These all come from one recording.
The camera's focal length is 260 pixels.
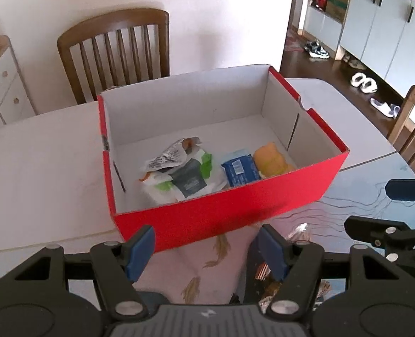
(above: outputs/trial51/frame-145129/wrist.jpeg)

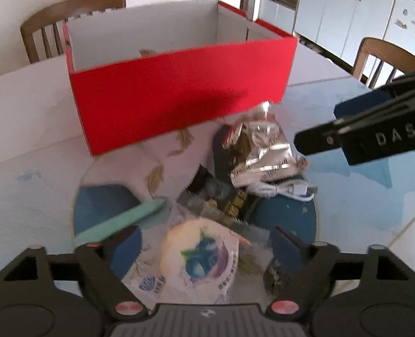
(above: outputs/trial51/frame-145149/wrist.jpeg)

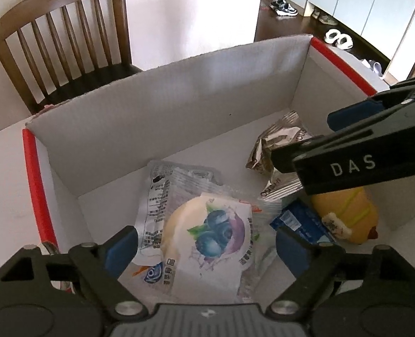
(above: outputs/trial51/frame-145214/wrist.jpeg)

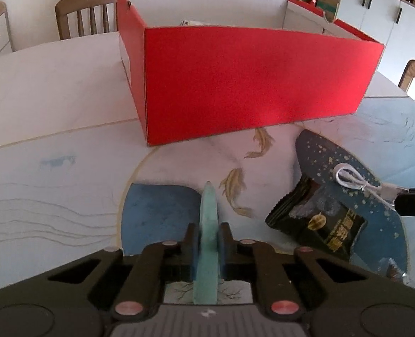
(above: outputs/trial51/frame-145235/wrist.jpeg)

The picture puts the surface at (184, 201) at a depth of 20.0 centimeters.
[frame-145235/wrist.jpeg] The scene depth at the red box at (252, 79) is 21.9 centimeters.
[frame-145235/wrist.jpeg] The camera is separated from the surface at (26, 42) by 84.3 centimeters.
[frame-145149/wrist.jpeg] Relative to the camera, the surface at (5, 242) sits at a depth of 20.4 centimeters.
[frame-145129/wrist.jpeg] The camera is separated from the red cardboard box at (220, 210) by 28.0 centimeters.
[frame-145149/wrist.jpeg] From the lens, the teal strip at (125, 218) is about 23.0 centimeters away.
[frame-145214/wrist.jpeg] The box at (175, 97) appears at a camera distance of 21.9 centimeters.
